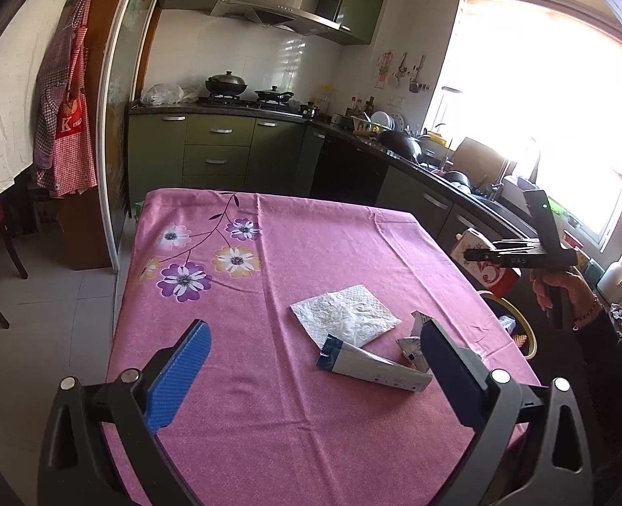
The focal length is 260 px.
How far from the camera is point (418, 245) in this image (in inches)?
21.85

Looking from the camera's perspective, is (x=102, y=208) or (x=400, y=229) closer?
(x=400, y=229)

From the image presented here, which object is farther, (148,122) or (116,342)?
(148,122)

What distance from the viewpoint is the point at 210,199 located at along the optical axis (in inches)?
17.82

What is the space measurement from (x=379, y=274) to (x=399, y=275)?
44mm

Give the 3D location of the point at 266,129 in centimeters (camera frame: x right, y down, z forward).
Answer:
(-31.7, -87.6, 164.4)

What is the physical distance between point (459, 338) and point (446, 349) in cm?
31.6

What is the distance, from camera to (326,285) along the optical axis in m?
0.367

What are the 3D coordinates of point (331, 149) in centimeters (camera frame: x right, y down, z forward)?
(13.2, -65.9, 154.0)

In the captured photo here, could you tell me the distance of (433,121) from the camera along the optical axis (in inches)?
59.01

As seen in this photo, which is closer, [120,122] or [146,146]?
[120,122]

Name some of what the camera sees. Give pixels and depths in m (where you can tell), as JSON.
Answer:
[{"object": "white napkin", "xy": [346, 314], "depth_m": 0.321}, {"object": "crumpled foil wrapper", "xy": [411, 347], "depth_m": 0.266}, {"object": "cluttered counter", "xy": [421, 150]}]

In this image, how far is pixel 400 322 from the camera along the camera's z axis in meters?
0.333

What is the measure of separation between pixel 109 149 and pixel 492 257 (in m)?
1.509

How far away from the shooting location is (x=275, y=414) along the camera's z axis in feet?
0.648

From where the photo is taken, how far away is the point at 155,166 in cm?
140.5

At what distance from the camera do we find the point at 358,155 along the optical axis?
1.346 metres

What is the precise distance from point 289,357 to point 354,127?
1.773 meters
